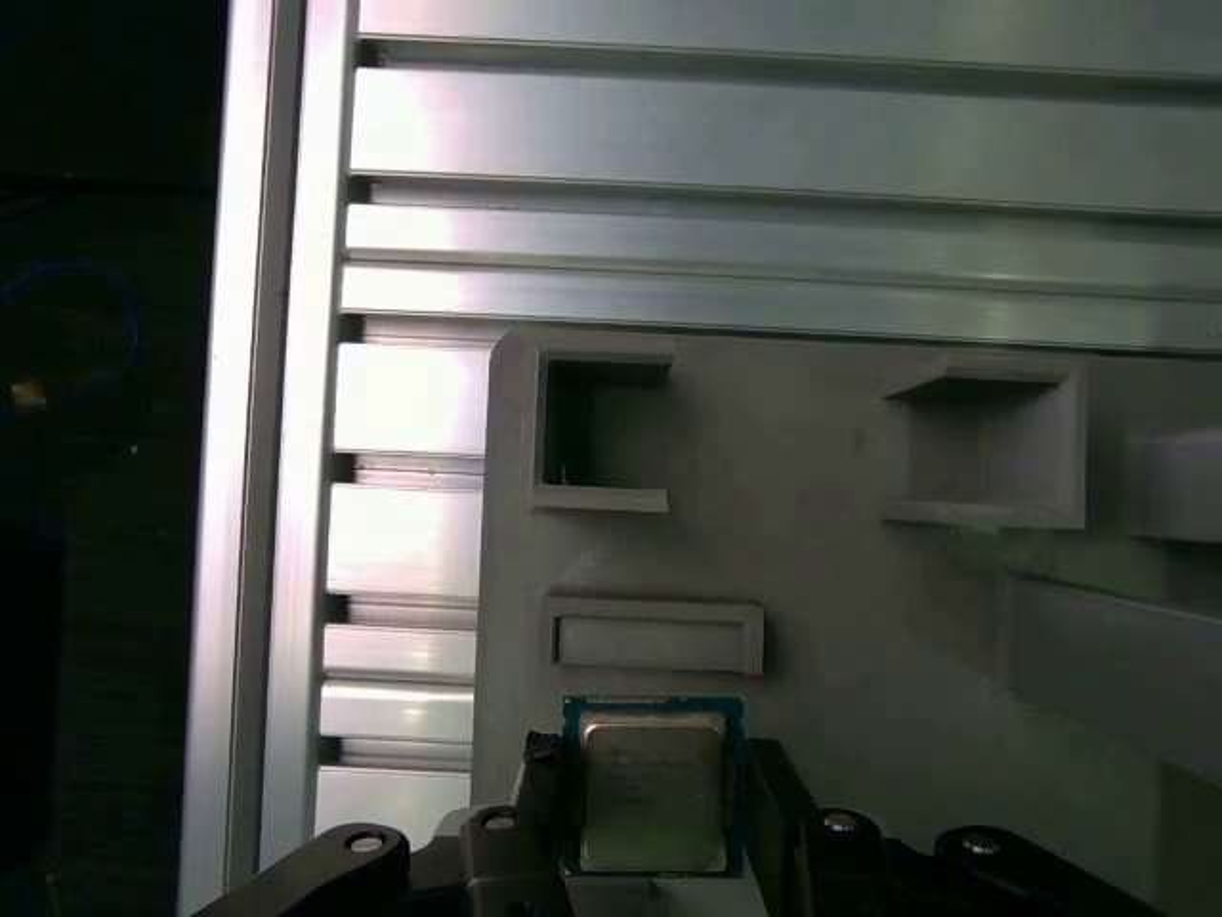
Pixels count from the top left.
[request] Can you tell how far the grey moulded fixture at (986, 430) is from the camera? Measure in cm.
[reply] around 20.0 cm
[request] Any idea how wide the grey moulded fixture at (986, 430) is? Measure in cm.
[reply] around 5.0 cm
